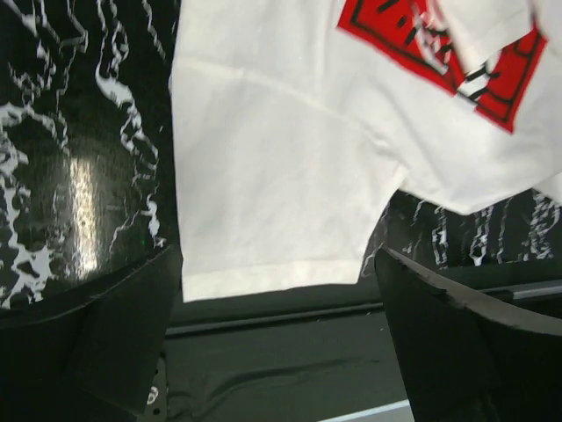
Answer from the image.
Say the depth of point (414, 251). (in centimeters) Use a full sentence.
The distance between the lens and point (414, 251) is 39.3 centimeters.
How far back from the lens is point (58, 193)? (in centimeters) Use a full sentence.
The camera sees point (58, 193) at a depth of 27.1 centimeters.
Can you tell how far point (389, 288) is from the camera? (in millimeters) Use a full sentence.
From where the picture was taken, point (389, 288) is about 137 millimeters away.
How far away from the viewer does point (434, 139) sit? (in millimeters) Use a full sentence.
Point (434, 139) lies at roughly 378 millimeters from the camera.
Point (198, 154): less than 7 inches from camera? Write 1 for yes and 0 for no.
0
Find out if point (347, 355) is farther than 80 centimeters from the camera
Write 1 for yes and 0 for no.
0
